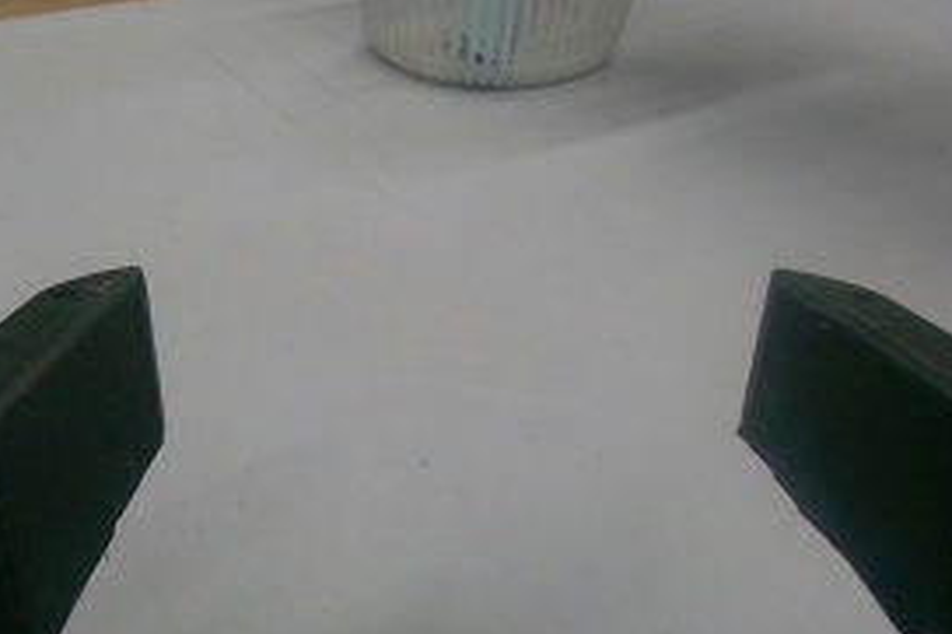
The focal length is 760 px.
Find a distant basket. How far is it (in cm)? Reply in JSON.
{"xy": [502, 8], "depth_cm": 30.7}
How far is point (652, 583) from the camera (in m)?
0.159
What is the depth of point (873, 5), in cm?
47.1
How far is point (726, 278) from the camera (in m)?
0.242
